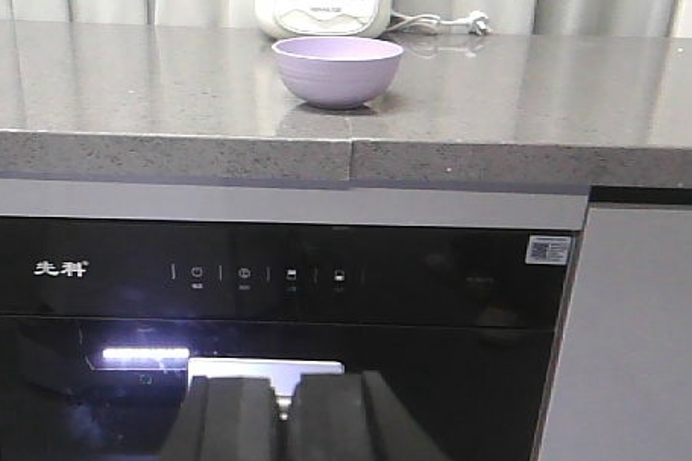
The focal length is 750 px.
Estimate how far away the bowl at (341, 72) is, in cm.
75.0
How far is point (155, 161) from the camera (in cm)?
69.7
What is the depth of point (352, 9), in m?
1.077
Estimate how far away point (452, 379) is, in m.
0.794
